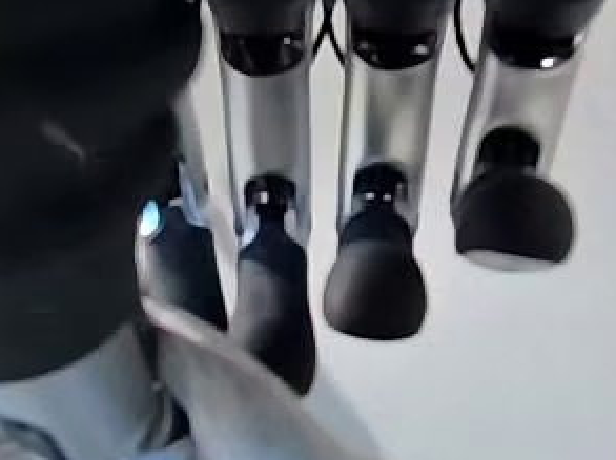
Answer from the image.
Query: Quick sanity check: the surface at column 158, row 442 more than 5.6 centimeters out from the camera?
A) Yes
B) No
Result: A
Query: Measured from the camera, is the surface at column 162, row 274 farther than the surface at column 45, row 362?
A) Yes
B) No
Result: A
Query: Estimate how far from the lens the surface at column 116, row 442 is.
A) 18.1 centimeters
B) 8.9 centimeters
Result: B
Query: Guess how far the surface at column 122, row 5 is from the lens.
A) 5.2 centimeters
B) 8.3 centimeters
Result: A
